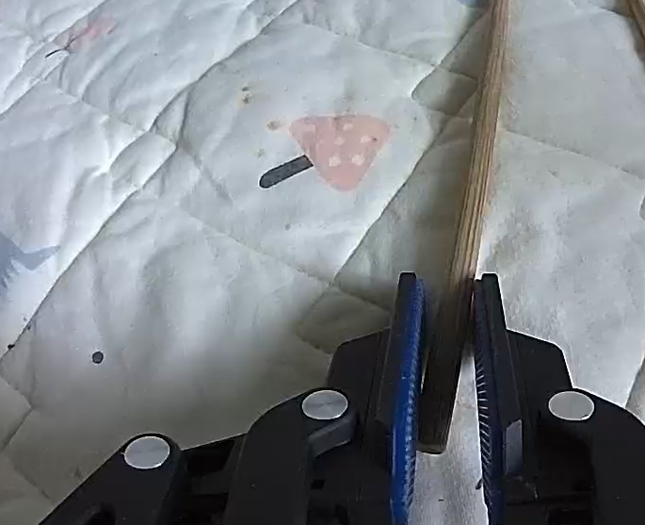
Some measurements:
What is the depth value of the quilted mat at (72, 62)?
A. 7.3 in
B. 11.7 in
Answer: A.
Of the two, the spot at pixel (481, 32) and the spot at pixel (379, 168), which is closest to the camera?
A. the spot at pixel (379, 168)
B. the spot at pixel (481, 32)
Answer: A.
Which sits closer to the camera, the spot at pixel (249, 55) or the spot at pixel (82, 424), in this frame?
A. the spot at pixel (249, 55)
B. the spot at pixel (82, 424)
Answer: B.
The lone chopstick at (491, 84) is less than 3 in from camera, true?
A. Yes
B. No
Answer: B.
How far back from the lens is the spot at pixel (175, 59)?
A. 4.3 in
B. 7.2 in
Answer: B.
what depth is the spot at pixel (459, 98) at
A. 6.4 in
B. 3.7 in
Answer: A.
